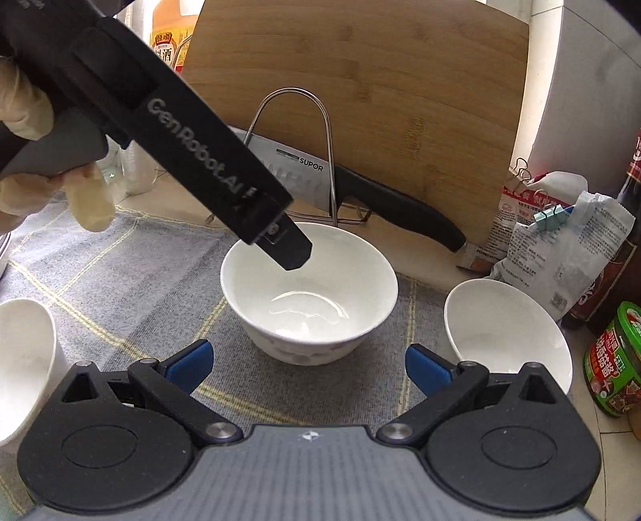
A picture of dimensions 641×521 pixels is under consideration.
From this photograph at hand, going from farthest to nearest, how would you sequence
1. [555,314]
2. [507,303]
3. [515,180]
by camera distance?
[515,180]
[555,314]
[507,303]

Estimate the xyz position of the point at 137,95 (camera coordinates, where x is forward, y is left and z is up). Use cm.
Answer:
(5.7, 4.4, 4.6)

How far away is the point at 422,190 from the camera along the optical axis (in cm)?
24.8

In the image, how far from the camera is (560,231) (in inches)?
8.20

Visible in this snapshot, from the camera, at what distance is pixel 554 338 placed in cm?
16.6

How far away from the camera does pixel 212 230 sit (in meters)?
0.300

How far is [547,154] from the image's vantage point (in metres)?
0.250

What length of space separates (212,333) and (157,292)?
6.6 cm

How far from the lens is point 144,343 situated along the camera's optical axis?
0.188m

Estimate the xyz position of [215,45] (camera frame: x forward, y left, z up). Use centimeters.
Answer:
(24.1, 10.3, 24.9)

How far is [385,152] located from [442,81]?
9.2 cm

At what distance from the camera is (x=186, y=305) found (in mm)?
221

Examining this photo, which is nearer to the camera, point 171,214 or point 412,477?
point 412,477

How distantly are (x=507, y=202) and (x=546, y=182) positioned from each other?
0.057 meters

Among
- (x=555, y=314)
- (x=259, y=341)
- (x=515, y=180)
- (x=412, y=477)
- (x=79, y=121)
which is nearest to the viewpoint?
(x=412, y=477)

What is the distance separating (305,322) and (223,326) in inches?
2.38

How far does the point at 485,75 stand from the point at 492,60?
0.071 feet

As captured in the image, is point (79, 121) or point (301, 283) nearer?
point (79, 121)

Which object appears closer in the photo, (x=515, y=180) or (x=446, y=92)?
(x=446, y=92)

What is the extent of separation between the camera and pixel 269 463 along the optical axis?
1.73 inches

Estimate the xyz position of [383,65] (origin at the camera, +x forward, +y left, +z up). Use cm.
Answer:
(21.7, -6.7, 19.0)

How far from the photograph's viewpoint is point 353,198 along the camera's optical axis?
25.1 cm

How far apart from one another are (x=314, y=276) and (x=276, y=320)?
0.154 ft
